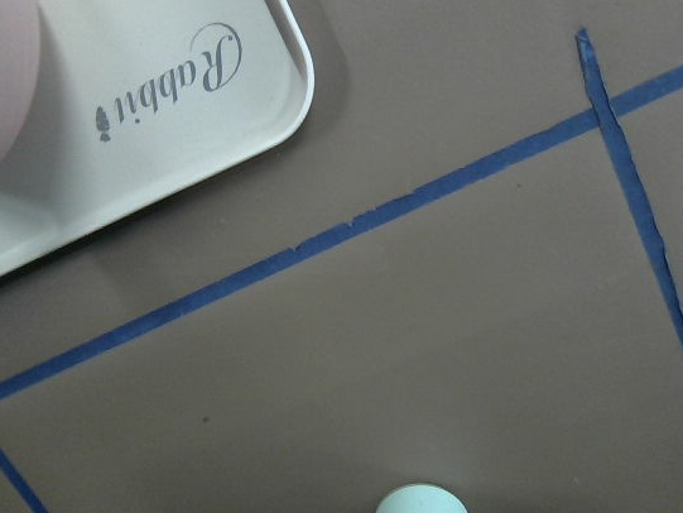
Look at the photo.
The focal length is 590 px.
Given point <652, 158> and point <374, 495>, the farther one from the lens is point <374, 495>.
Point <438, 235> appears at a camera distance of 30 centimeters.
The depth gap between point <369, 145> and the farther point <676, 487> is 5 centimeters.
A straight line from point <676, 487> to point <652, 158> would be 19 centimeters long.
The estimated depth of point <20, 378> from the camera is 36 centimeters.
